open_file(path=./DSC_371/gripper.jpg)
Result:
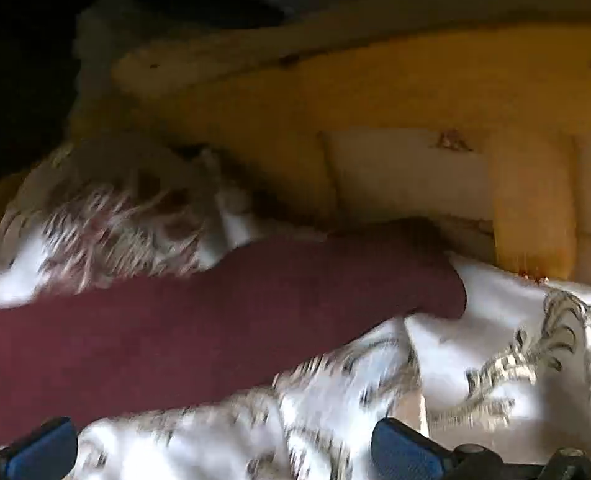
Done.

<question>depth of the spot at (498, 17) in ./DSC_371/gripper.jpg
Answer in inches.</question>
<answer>7.2</answer>
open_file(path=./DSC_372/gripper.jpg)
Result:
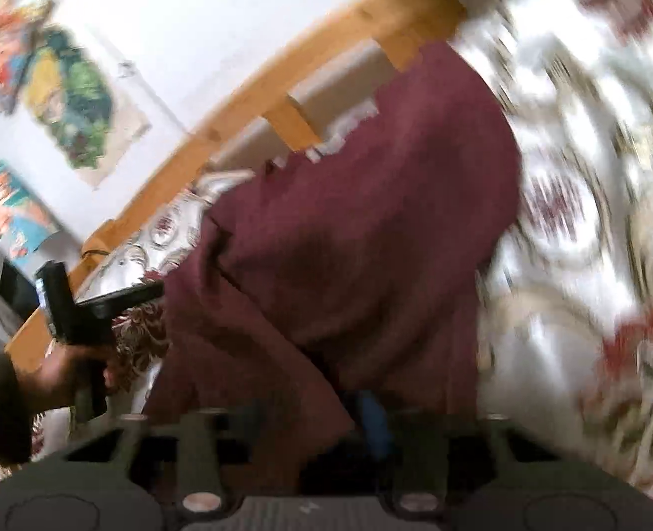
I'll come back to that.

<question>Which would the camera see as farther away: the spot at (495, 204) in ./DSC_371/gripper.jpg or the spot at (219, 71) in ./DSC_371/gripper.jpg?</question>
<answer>spot at (219, 71) in ./DSC_371/gripper.jpg</answer>
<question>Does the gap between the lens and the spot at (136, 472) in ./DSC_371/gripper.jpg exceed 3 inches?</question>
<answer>Yep.</answer>
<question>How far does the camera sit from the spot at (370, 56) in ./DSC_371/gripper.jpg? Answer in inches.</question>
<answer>9.7</answer>
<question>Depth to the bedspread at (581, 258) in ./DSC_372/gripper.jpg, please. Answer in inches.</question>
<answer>5.6</answer>
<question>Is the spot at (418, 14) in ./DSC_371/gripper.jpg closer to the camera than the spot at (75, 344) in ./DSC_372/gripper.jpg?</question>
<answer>Yep.</answer>
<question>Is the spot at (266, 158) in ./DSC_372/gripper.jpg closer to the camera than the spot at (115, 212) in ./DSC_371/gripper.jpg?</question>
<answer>Nope.</answer>
